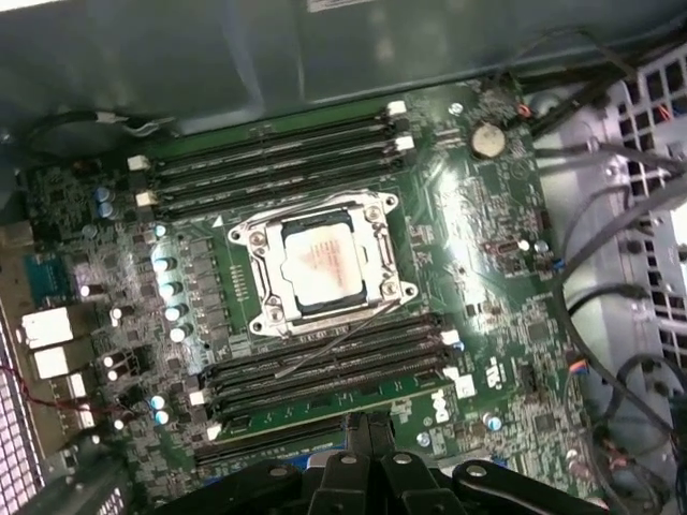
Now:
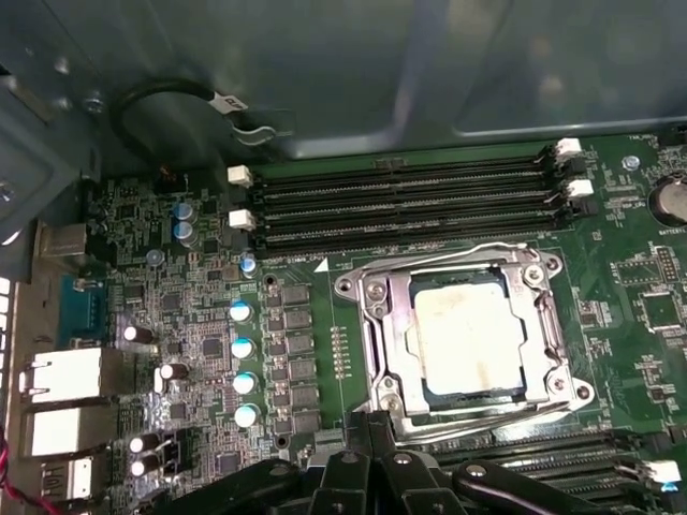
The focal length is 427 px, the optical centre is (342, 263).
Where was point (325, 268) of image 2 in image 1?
[220, 223]
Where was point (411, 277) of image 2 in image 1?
[282, 224]
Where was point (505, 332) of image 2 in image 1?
[352, 257]
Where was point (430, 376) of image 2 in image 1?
[301, 293]
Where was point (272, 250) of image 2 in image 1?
[177, 216]
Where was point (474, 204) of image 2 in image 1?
[329, 160]
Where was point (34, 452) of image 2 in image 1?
[42, 376]
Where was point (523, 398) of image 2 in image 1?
[365, 301]
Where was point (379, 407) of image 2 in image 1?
[268, 317]
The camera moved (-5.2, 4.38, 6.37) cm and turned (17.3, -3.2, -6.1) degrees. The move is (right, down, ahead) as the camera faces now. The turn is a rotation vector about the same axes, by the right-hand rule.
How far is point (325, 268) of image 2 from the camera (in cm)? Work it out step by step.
Same point in image 1: (220, 223)
Lens distortion: small
Corrected for the turn = (220, 223) rotated by (-17.3, 3.2, 6.1) degrees = (242, 341)
Disparity in x = 242 − 325 = -83 px
Pixels from centre = 242 − 342 = -100 px
Depth = (focal length × move right − pixels from centre × move ahead) / disparity = (427 × (-5.2) − (-100) × 6.37) / (-83) = (-2220.4 − (-637)) / (-83) = -1583.4 / (-83) = 19.1 cm
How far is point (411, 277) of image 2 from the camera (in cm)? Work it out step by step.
Same point in image 1: (282, 224)
Lens distortion: small
Corrected for the turn = (282, 224) rotated by (-17.3, 3.2, 6.1) degrees = (303, 349)
Disparity in x = 303 − 411 = -108 px
Pixels from centre = 303 − 342 = -39 px
Depth = (focal length × move right − pixels from centre × move ahead) / disparity = (427 × (-5.2) − (-39) × 6.37) / (-108) = (-2220.4 − (-248.43)) / (-108) = -1971.97 / (-108) = 18.3 cm
